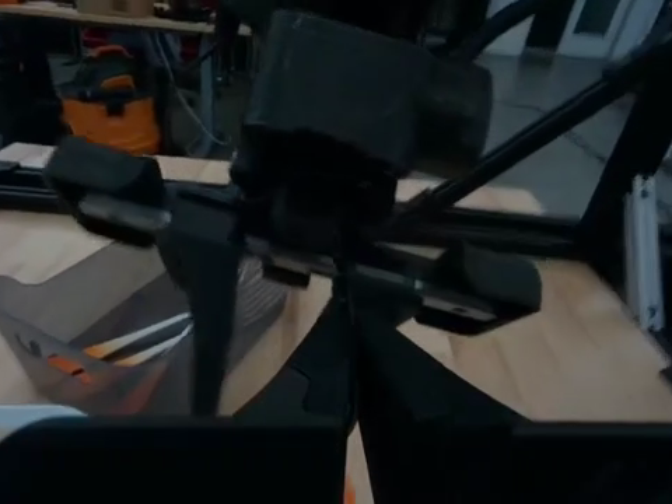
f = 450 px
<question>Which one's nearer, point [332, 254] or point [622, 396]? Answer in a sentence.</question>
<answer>The nearer one is point [332, 254].</answer>
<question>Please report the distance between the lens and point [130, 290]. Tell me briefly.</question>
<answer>About 38.6 cm.</answer>
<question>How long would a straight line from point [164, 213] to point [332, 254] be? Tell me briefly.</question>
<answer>~6.4 cm</answer>
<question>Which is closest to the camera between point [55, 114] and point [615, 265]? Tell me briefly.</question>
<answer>Point [615, 265], by the look of it.</answer>
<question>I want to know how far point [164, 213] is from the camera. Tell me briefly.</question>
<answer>About 16.6 cm.</answer>
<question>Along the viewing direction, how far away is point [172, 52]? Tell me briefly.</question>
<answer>Depth: 277.6 cm.</answer>
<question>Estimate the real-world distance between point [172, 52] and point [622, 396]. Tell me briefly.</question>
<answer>303.3 cm or so.</answer>
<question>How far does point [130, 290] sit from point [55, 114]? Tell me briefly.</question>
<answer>Best guess: 246.9 cm.</answer>
